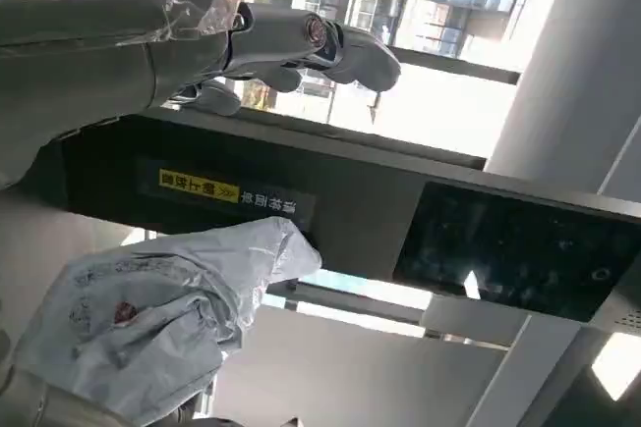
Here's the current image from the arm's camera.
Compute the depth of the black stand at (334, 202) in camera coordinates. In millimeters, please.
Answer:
466 millimeters.
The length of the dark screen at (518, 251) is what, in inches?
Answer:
8.9 inches.
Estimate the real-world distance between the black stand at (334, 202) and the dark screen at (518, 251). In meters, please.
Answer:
0.205 meters.
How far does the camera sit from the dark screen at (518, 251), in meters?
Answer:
0.451 meters.
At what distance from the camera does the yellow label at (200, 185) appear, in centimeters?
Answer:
48.3 centimeters.
